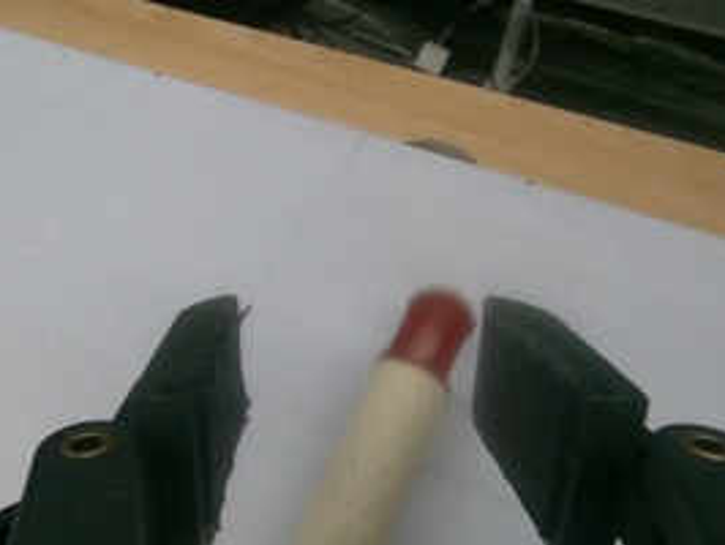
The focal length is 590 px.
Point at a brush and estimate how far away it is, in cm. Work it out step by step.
Location: (355, 478)
Edge pixels: (329, 463), (405, 499)
Span in the image = sqrt((405 - 329)^2 + (499 - 463)^2) = 84 px
Real span: about 2.3 cm
Distance = focal length * real span / span in the image = 590 * 2.3 / 84 = 16.2 cm
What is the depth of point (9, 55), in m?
0.324
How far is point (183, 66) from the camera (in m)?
0.348
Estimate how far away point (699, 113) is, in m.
1.462
